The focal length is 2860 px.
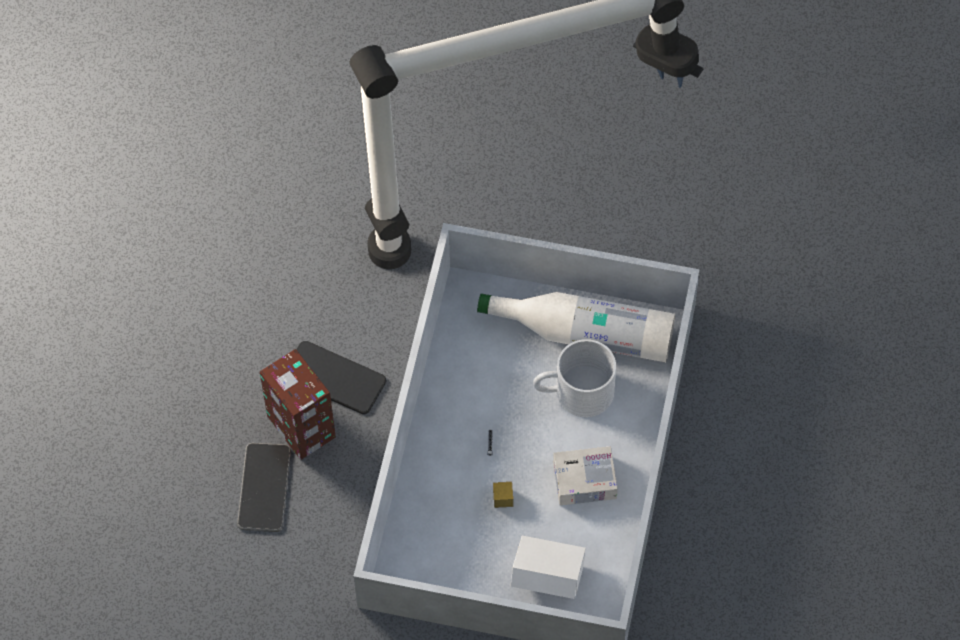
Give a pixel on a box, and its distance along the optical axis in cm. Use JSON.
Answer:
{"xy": [585, 475], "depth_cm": 428.7}

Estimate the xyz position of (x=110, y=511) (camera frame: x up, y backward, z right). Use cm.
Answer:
(-28.9, -431.1, -55.7)

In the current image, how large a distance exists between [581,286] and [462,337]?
0.667ft

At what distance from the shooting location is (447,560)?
4265mm

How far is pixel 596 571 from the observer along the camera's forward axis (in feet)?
13.956

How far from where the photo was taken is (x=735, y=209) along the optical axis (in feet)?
14.910

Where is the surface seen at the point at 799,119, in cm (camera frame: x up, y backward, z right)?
(32.4, -462.2, 51.6)

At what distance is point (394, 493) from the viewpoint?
4.317 metres

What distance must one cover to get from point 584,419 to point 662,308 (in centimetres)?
22.9

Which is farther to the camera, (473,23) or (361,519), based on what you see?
(473,23)

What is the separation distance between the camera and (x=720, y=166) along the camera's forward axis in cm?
458.2

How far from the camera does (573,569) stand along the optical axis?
419.3 cm

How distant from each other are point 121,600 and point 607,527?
73.2cm

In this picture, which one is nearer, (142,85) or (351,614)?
(351,614)

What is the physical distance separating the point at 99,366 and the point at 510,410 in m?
0.641

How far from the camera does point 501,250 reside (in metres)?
4.416

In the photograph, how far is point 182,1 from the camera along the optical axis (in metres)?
4.742
